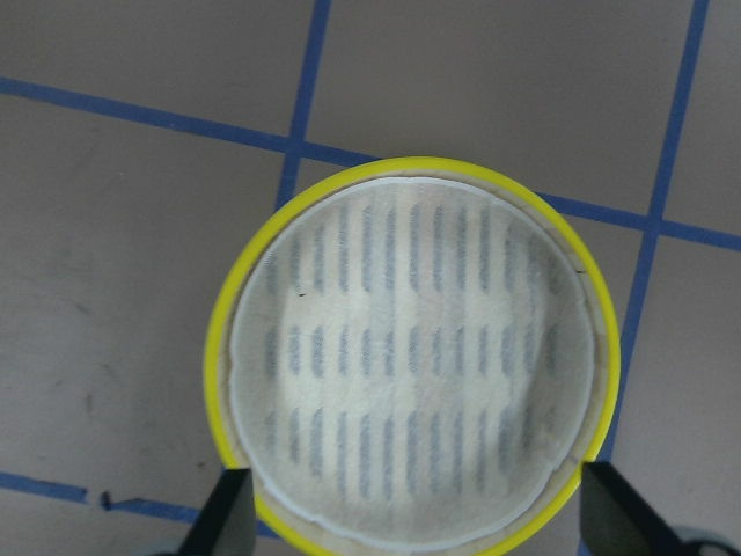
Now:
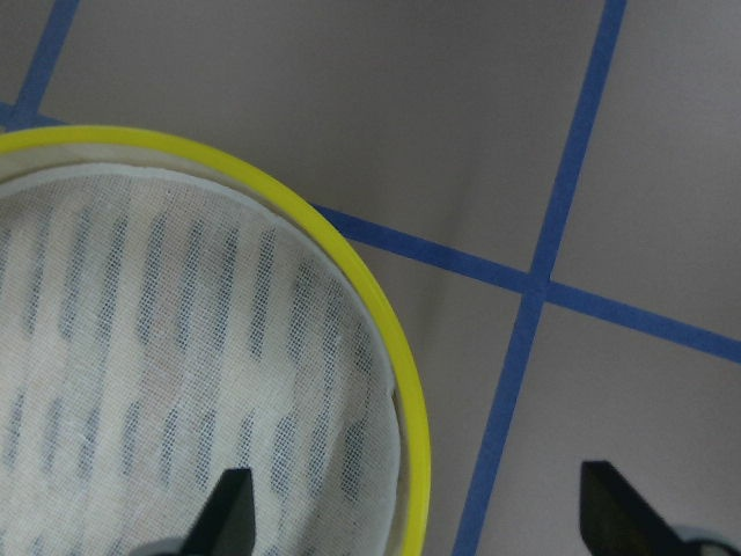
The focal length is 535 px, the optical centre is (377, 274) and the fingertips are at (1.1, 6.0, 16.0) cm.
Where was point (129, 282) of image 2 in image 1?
[402, 251]
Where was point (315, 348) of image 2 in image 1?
[523, 281]
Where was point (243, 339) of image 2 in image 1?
[477, 281]
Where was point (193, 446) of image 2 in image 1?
[454, 350]
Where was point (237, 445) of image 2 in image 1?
[481, 346]
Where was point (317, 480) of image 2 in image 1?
[531, 363]
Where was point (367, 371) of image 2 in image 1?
[559, 292]
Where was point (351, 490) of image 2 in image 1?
[554, 367]
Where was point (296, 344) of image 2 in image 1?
[511, 280]
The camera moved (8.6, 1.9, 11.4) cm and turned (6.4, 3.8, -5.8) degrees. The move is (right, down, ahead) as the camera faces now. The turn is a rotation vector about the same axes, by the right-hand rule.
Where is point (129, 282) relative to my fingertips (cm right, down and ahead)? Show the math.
Same point in image 1: (402, 251)
Lens distortion: small
With the camera's turn undone = (402, 251) rotated by (-6.4, -3.8, 5.8) degrees = (366, 312)
Shift in x = 366 − 129 = 237 px
Pixels from centre = 366 − 377 = -11 px
Depth = (focal length × move right − pixels from centre × move ahead) ÷ shift = (535 × 8.6 − (-11) × 11.4) ÷ 237 = (4601 − (-125.4)) ÷ 237 = 4726.4 ÷ 237 = 19.9 cm
Right of the camera = (x − centre x) × depth ÷ focal length = (129 − 377) × 19.9 ÷ 535 = -9.2 cm
Down from the camera = (y − centre y) × depth ÷ focal length = (282 − 274) × 19.9 ÷ 535 = 0.3 cm
From the fingertips = (right, down, depth) − fingertips = (-9.2, 0.3, 19.9) − (1.1, 6.0, 16.0) = (-10.3, -5.7, 3.9) cm
Between the fingers? no
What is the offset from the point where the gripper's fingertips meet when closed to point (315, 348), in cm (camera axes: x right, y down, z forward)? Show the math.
Same point in image 1: (523, 281)
Lens distortion: small
With the camera's turn undone = (523, 281) rotated by (-6.4, -3.8, 5.8) degrees = (482, 353)
Shift in x = 482 − 315 = 167 px
Pixels from centre = 482 − 377 = 105 px
Depth = (focal length × move right − pixels from centre × move ahead) ÷ shift = (535 × 8.6 − 105 × 11.4) ÷ 167 = (4601 − 1197) ÷ 167 = 3404 ÷ 167 = 20.4 cm
Right of the camera = (x − centre x) × depth ÷ focal length = (315 − 377) × 20.4 ÷ 535 = -2.4 cm
Down from the camera = (y − centre y) × depth ÷ focal length = (348 − 274) × 20.4 ÷ 535 = 2.8 cm
From the fingertips = (right, down, depth) − fingertips = (-2.4, 2.8, 20.4) − (1.1, 6.0, 16.0) = (-3.5, -3.2, 4.4) cm
Between the fingers? no
